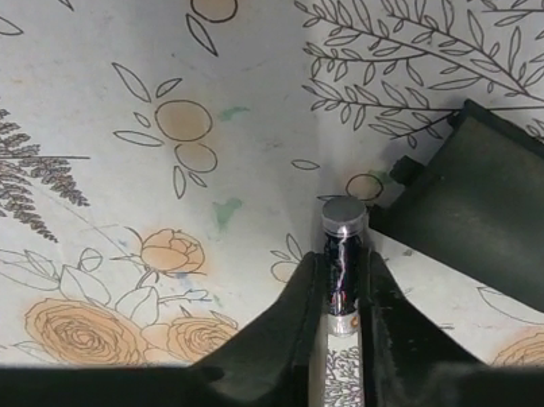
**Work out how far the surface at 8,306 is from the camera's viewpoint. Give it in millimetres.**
194mm

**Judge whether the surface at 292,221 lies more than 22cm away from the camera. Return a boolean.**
false

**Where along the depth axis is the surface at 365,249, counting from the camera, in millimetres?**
139mm

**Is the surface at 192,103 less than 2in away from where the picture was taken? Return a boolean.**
false

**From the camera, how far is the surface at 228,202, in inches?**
5.7in

